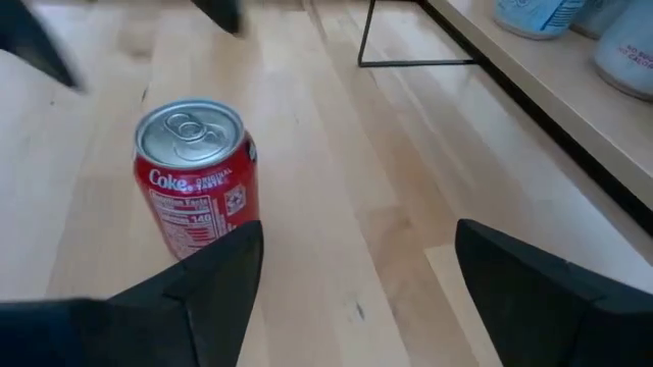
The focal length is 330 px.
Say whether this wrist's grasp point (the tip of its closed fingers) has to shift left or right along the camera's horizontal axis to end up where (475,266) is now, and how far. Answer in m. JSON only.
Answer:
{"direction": "right", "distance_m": 0.032}

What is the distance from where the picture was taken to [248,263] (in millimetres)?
89

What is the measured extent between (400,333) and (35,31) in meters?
0.258

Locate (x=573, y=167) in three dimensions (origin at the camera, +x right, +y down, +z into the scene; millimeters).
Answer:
(288, -20, 384)

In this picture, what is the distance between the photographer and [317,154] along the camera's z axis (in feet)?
1.140

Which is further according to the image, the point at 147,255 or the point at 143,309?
the point at 147,255

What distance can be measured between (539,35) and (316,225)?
224mm

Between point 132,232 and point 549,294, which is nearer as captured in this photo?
point 549,294

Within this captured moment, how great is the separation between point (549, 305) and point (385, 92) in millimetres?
404

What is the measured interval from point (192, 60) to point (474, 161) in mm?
378

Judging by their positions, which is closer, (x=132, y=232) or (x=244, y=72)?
(x=132, y=232)

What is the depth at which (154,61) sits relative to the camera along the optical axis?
428 millimetres

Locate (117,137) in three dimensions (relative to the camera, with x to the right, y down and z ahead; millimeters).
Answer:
(-211, -48, 330)

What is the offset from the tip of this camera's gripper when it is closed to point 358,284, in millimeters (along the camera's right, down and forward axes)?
(13, 59, 147)

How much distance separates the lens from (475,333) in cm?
24.1

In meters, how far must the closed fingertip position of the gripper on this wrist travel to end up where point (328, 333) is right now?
0.147

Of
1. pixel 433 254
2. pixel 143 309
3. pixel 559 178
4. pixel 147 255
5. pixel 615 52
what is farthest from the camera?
pixel 559 178

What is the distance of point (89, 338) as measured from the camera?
0.038m

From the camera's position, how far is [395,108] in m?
0.420

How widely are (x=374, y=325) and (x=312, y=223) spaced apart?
0.097 meters

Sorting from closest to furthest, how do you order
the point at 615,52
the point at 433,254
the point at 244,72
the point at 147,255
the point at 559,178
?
the point at 615,52, the point at 147,255, the point at 433,254, the point at 559,178, the point at 244,72

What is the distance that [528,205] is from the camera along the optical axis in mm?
335

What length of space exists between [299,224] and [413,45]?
0.409m

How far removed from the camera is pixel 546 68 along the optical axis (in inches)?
8.57

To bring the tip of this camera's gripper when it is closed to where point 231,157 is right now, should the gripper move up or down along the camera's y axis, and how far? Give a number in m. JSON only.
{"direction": "up", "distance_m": 0.031}

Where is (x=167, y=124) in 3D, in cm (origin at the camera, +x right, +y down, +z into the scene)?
(-7.5, -2.8, 15.6)

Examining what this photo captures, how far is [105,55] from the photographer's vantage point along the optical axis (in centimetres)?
42.4
